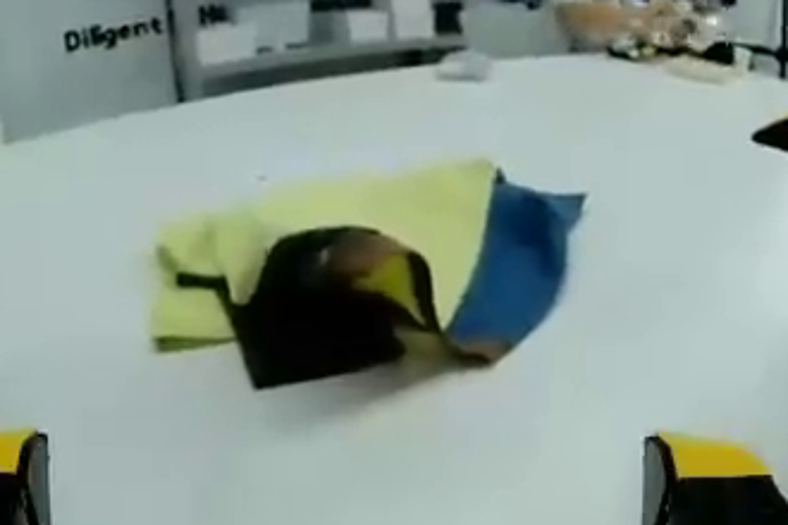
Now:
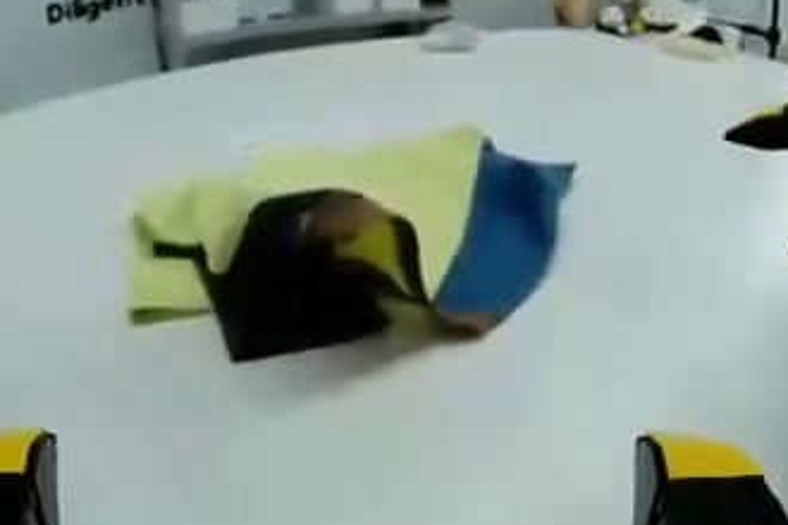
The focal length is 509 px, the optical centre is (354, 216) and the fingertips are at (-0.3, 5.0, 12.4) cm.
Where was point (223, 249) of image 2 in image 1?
[245, 281]
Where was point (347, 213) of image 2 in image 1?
[364, 249]
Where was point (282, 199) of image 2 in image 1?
[302, 235]
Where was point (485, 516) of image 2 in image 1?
out of view
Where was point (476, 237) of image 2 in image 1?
[488, 268]
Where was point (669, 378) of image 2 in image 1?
[676, 393]
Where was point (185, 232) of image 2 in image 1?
[207, 264]
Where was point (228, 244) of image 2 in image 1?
[249, 277]
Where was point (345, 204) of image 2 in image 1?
[363, 239]
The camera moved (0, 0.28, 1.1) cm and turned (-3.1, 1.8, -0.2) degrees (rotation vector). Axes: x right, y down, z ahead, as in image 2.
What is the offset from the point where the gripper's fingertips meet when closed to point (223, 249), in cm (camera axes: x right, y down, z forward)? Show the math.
Match in image 1: (245, 281)
Lens distortion: small
Without the rotation = (245, 281) rotated by (3.1, -1.8, 0.2) degrees = (229, 253)
Parallax in x = 229 − 223 = 6 px, too small to triangulate
Estimated depth ≈ 31.7 cm
Right of the camera ≈ -8.4 cm
Down from the camera ≈ 2.1 cm
From the fingertips = (right, down, depth) − fingertips = (-8.4, 2.1, 31.7) − (-0.3, 5.0, 12.4) = (-8.1, -2.9, 19.3) cm
Is that point where the fingertips would close? no
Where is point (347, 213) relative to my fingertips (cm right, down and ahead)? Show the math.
Match in image 1: (364, 249)
Lens distortion: small
Without the rotation = (364, 249) rotated by (3.1, -1.8, 0.2) degrees = (348, 221)
Parallax in y = 221 − 213 = 8 px, too small to triangulate
Estimated depth ≈ 22.9 cm
Right of the camera = (x − centre x) × depth ÷ focal length = (347 − 354) × 22.9 ÷ 509 = -0.3 cm
Down from the camera = (y − centre y) × depth ÷ focal length = (213 − 216) × 22.9 ÷ 509 = -0.1 cm
From the fingertips = (right, down, depth) − fingertips = (-0.3, -0.1, 22.9) − (-0.3, 5.0, 12.4) = (0.0, -5.1, 10.5) cm
Is that point where the fingertips would close? no
